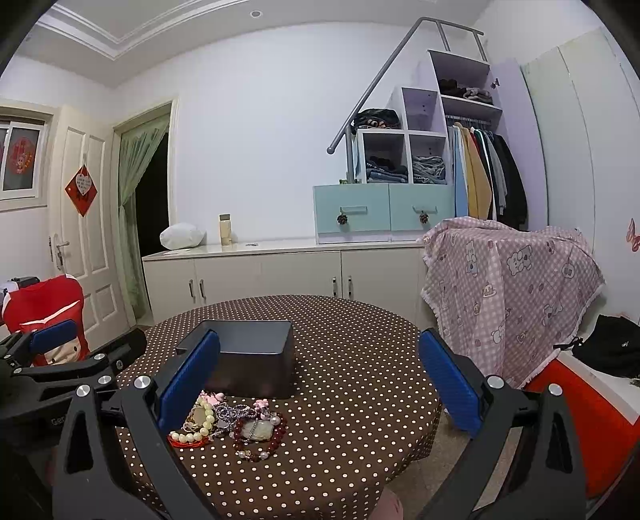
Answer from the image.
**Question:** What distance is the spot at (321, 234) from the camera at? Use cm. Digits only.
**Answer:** 120.1

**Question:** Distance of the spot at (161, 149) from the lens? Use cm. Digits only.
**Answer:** 175.3

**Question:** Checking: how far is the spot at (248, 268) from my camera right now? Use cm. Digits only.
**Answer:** 114.7

